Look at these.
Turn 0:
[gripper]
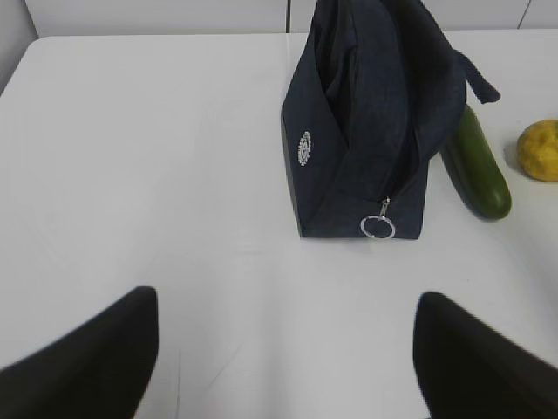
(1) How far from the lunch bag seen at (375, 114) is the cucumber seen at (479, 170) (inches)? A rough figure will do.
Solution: 6 inches
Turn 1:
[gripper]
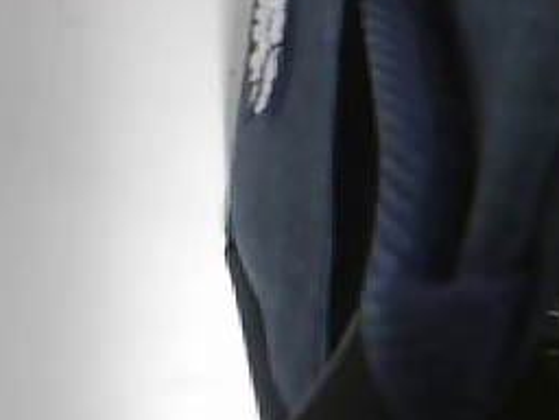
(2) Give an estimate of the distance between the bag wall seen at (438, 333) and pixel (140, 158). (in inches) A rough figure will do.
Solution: 8 inches
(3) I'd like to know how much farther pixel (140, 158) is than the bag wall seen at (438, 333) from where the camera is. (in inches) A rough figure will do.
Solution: 8 inches
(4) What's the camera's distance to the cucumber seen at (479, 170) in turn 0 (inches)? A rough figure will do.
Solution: 14 inches
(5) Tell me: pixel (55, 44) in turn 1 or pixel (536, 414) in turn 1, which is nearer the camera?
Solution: pixel (536, 414) in turn 1
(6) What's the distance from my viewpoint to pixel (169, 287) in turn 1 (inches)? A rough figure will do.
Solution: 12 inches
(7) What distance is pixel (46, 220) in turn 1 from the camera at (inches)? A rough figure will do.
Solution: 12 inches
